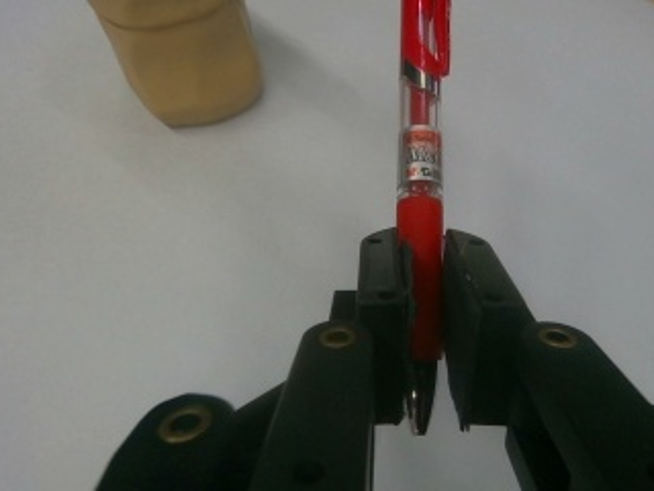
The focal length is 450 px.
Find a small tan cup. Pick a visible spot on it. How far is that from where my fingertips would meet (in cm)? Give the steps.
Where the fingertips would meet: at (412, 279), depth ~ 11.2 cm
Small tan cup: at (180, 39), depth ~ 19.9 cm
Forward = object depth - fingertip depth = 19.9 - 11.2 = 8.7 cm
Right of the fingertips ~ -9.7 cm
Down from the fingertips ~ -10.1 cm
Distance = sqrt(forward**2 + right**2 + down**2) = sqrt(8.7**2 + (-9.7)**2 + (-10.1)**2) = 16.5 cm
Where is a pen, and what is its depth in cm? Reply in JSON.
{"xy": [424, 43], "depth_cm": 11.9}
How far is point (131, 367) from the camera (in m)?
0.18
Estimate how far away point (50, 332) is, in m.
0.19
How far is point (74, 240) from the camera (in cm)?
20.7
